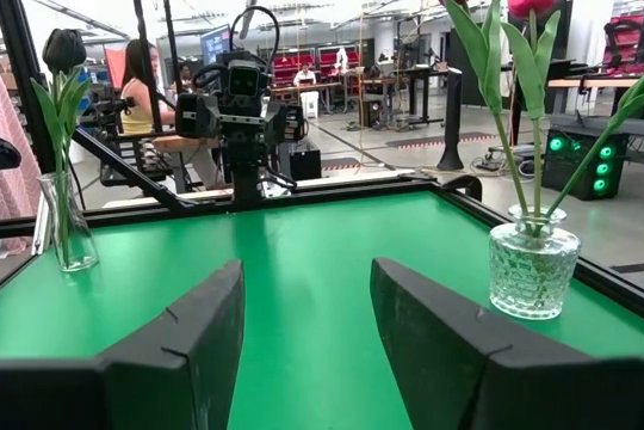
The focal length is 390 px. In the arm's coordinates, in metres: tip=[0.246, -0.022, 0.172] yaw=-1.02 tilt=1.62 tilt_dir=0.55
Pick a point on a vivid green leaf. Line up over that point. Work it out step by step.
Vivid green leaf: pixel (471, 36)
Spot straight below the gripper: below the image
Offset right in the image ≈ 0.178 m
Offset up in the image ≈ 0.274 m
Image right, in the arm's axes = (cos(yaw), sin(yaw)) = (cos(-1.02), sin(-1.02)) = (0.523, -0.852)
Image up, in the arm's axes = (-sin(yaw), cos(yaw)) = (0.852, 0.523)
Move = offset right × image right + offset up × image up = 0.178 × (0.523, -0.852) + 0.274 × (0.852, 0.523) = (0.327, -0.008) m
Goal = tip + move = (0.246, -0.022) + (0.327, -0.008) = (0.573, -0.030) m
Distance to move = √(0.327² + (-0.008)²) = 0.327 m
Lined up already (within 0.02 m)? 0.327 ≥ 0.02, so no
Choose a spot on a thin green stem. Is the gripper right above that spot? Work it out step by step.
Thin green stem: pixel (497, 117)
Spot straight below the gripper: below the image
Offset right in the image ≈ 0.203 m
Offset up in the image ≈ 0.263 m
Image right, in the arm's axes = (cos(yaw), sin(yaw)) = (cos(-1.02), sin(-1.02)) = (0.523, -0.852)
Image up, in the arm's axes = (-sin(yaw), cos(yaw)) = (0.852, 0.523)
Move = offset right × image right + offset up × image up = 0.203 × (0.523, -0.852) + 0.263 × (0.852, 0.523) = (0.330, -0.035) m
Goal = tip + move = (0.246, -0.022) + (0.330, -0.035) = (0.576, -0.057) m
Distance to move = √(0.330² + (-0.035)²) = 0.332 m
Lined up (within 0.02 m)? 0.332 ≥ 0.02, so no
